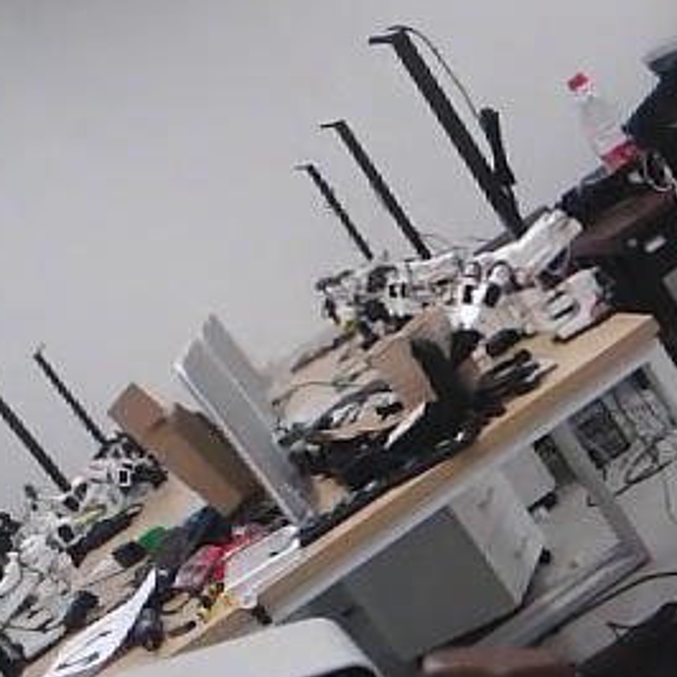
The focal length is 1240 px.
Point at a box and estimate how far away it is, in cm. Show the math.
Location: (192, 449)
Edges: (129, 390), (245, 500)
Size in pixels = √((245 − 129)² + (500 − 390)²) = 160 px
True size ≈ 28.1 cm
Depth = focal length × true size / size in pixels = 1240 × 28.1 / 160 = 217.8 cm
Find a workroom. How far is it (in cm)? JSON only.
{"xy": [497, 566], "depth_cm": 327.1}
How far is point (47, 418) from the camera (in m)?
4.870
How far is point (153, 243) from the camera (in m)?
4.805
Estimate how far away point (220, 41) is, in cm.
468.2
